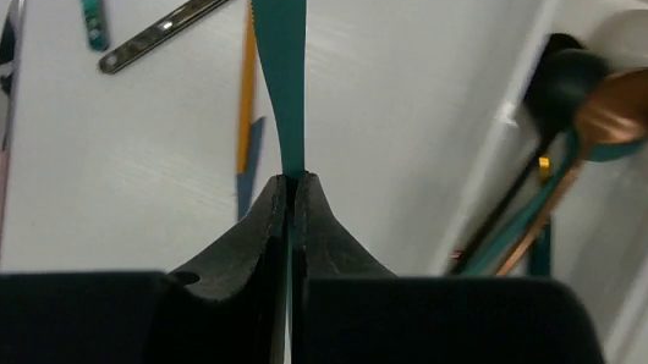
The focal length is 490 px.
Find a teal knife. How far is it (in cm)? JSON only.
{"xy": [283, 9], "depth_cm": 13.8}
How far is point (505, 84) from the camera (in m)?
0.287
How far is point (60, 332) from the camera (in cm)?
3.1
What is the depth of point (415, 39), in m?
0.296
